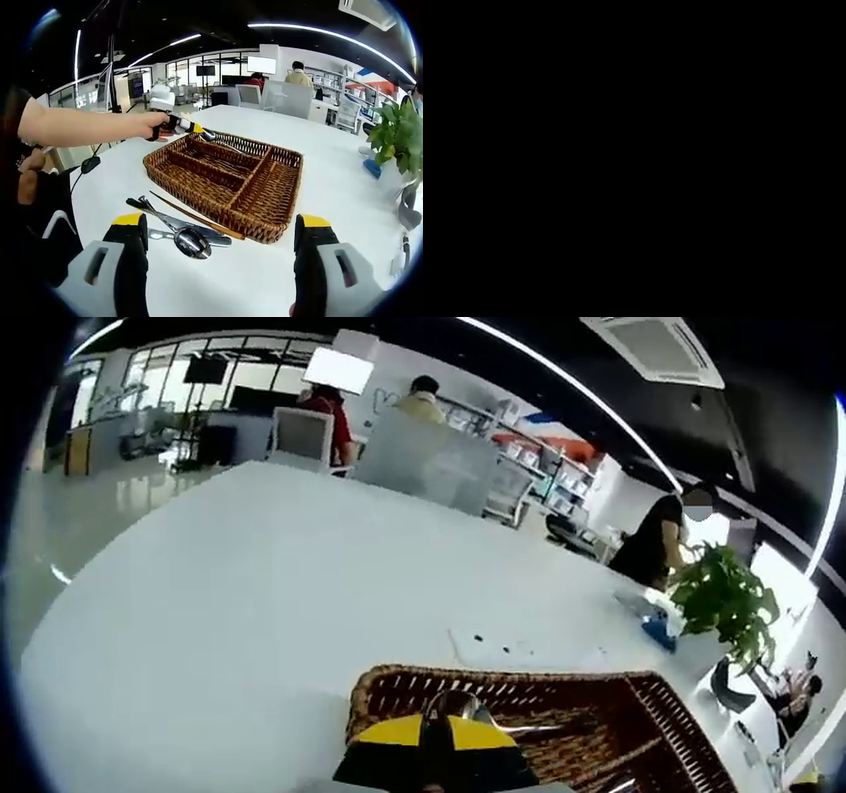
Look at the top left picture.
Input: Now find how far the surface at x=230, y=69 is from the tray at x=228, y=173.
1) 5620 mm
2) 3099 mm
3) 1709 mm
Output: 1)
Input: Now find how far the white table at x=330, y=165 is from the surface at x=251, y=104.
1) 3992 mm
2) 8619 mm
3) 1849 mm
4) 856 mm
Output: 3)
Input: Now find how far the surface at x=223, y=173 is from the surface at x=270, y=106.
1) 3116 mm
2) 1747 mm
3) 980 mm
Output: 3)
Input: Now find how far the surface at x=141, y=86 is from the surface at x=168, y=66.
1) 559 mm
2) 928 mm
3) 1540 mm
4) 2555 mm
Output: 3)
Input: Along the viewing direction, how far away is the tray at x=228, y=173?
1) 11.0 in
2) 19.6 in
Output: 1)
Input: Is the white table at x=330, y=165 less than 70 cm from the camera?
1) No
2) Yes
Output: 2)
